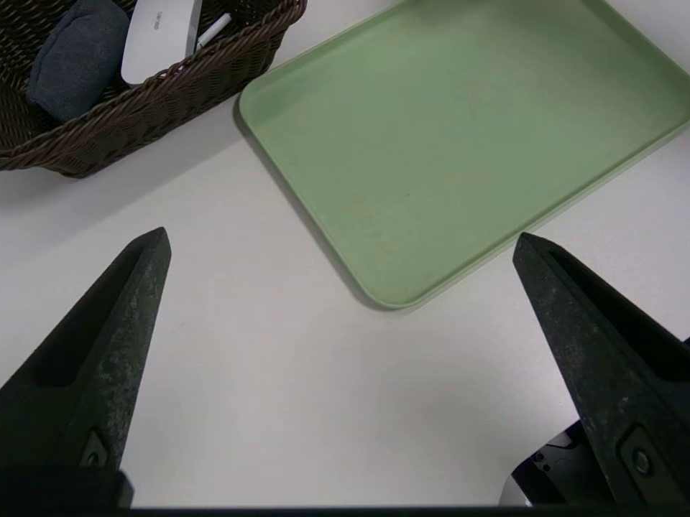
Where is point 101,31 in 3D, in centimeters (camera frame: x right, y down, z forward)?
(-22.4, -20.8, 40.6)

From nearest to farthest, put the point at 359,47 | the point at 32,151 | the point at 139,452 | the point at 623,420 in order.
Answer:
the point at 623,420
the point at 32,151
the point at 139,452
the point at 359,47

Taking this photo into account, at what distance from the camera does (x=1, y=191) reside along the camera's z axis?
41.9 centimetres

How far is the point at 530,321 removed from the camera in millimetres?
398

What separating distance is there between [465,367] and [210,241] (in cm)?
24.3

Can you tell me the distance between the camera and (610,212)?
43.1 cm

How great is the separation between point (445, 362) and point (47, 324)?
1.120 ft

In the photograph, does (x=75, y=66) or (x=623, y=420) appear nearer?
(x=623, y=420)

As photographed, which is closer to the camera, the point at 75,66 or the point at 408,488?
the point at 408,488

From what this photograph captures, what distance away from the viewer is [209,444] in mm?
356

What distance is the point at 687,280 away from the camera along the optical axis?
0.413m

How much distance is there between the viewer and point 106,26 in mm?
409

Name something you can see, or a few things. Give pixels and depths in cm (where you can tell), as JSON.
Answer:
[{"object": "rolled grey cloth", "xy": [75, 57], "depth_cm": 39.4}, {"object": "dark brown basket", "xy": [134, 123]}, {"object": "white block", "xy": [159, 36], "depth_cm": 41.1}, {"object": "bare green tray", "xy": [465, 123], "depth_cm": 45.5}, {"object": "white pen", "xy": [214, 30]}]

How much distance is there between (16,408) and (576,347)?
4.07 inches

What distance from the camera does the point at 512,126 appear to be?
1.493 feet

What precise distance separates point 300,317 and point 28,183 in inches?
11.69

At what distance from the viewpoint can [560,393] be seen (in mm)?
380

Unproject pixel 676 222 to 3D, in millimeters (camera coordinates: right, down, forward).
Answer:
(290, -32, 430)
